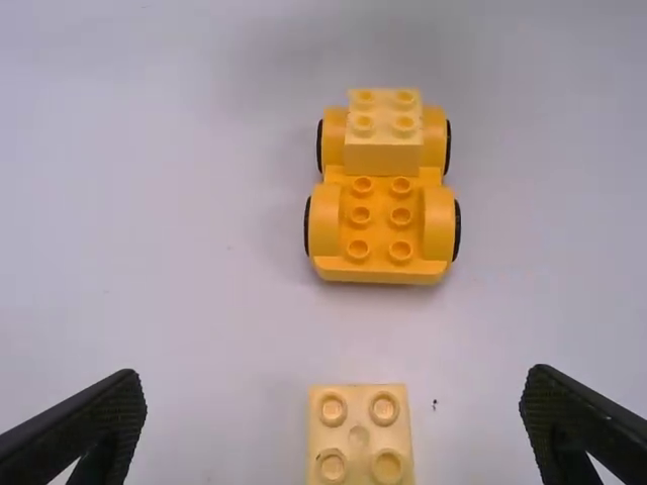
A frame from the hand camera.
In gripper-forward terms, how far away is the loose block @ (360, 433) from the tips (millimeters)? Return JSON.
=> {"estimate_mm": 12}
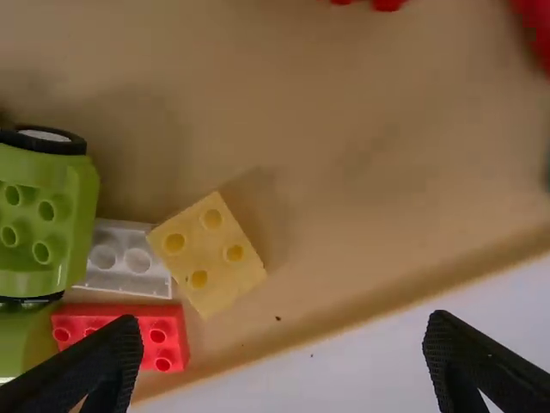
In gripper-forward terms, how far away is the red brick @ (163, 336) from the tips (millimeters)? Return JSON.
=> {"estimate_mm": 50}
